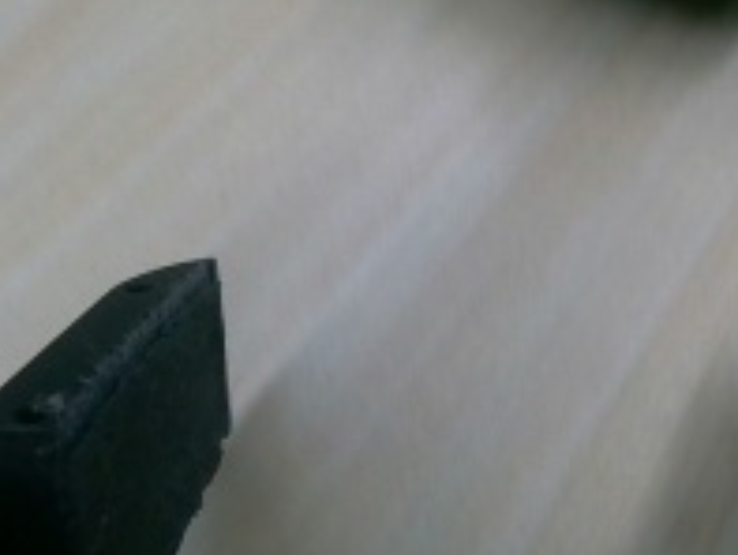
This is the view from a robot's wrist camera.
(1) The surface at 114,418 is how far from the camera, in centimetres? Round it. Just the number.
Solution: 7
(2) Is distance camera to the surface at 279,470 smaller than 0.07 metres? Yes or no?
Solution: No.
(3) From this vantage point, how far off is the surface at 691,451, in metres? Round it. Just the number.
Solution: 0.10
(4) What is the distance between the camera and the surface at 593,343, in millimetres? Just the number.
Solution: 113
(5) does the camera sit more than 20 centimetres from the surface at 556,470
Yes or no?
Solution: No.
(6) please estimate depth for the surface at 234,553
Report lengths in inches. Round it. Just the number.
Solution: 4
